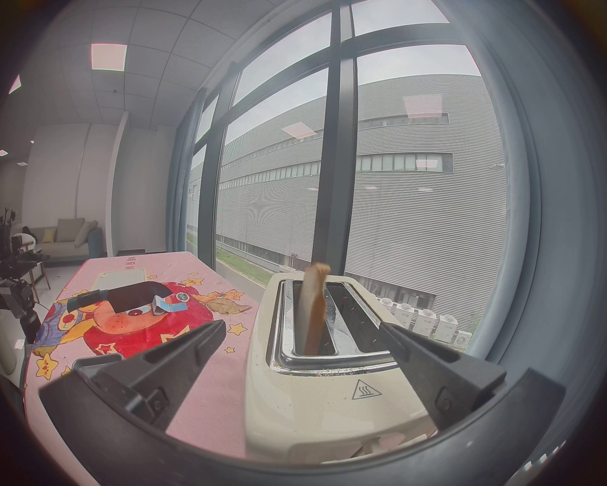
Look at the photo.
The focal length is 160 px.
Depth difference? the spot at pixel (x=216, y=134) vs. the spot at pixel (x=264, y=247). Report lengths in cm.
~43.0cm

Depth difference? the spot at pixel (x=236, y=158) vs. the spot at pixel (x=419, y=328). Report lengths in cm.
~76.3cm

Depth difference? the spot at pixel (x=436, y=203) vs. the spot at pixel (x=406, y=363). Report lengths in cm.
~34.9cm

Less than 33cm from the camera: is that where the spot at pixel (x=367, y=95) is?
nope

